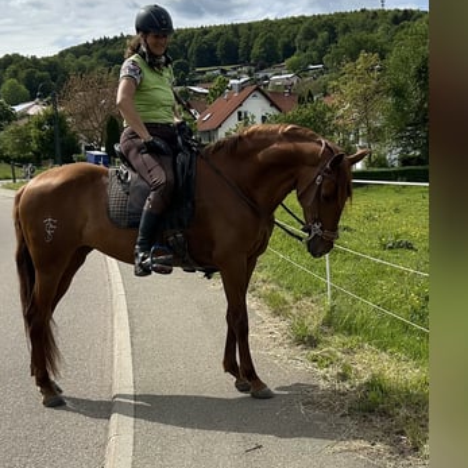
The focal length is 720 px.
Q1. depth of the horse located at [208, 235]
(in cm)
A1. Roughly 438 cm.

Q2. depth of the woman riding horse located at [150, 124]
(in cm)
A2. Roughly 446 cm.

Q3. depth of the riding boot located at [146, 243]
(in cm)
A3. Roughly 428 cm.

